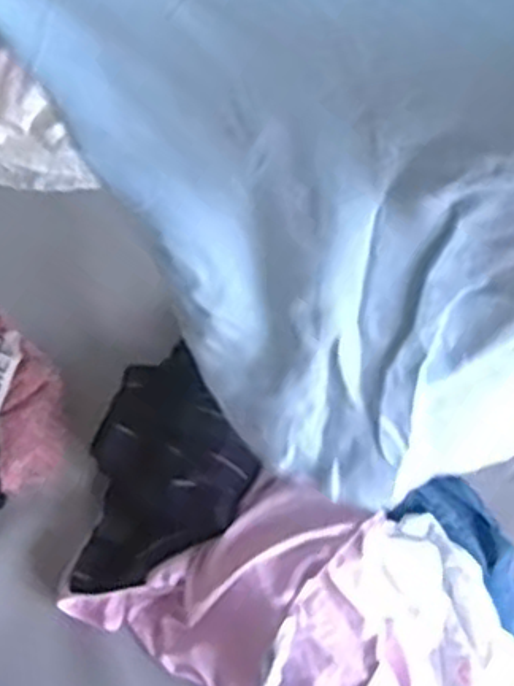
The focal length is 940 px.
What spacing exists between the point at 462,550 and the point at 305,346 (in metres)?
0.364

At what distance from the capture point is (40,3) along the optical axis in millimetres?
391

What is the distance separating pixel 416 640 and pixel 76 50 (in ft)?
2.088

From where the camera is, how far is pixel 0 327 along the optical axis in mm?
1067

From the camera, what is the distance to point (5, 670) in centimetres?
92.7

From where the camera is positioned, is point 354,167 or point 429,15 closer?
point 429,15

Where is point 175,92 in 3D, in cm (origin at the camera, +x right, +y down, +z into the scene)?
(-3.9, -11.9, 44.0)

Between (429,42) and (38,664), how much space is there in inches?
29.65

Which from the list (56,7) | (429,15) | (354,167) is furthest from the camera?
(354,167)

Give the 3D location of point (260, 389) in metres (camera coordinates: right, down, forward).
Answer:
(0.004, 0.032, 0.658)

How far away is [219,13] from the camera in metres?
0.382

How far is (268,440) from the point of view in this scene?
27.36 inches

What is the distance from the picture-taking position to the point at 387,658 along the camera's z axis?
82.8cm

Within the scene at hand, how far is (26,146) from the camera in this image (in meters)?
1.147

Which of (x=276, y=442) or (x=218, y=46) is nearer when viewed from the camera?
(x=218, y=46)

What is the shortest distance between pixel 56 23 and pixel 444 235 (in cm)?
22.0

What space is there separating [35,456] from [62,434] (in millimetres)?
34

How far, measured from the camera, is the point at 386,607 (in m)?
0.861

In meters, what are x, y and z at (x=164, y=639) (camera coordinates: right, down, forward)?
(-0.085, 0.275, 0.913)

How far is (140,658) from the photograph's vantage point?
92.4 cm

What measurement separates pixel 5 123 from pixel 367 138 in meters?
0.805

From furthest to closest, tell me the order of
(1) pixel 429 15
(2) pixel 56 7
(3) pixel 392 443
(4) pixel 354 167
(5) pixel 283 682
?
(5) pixel 283 682 → (3) pixel 392 443 → (4) pixel 354 167 → (2) pixel 56 7 → (1) pixel 429 15
